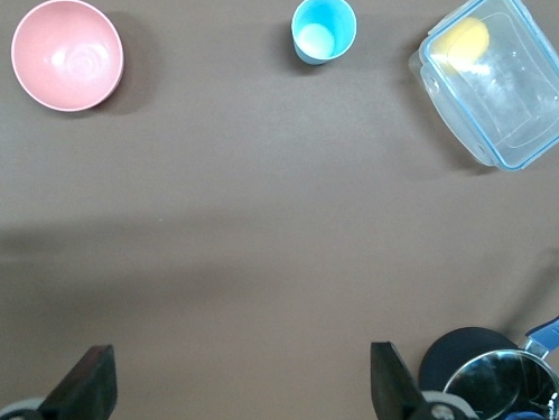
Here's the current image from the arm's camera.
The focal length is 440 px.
From the surface at (450, 360) to the pot at (496, 385) it is 8.9 cm.
The photo places the pot at (496, 385) at a depth of 61.6 cm.
As the crow flies, the surface at (243, 162) to the surface at (551, 124) is 40.1 cm.
A straight line from the surface at (175, 314) to the surface at (497, 371) would be 45.5 cm long.
Between the surface at (134, 110) and the surface at (438, 242), the distance is 45.9 cm.
The depth of the surface at (450, 360) is 59.2 cm.
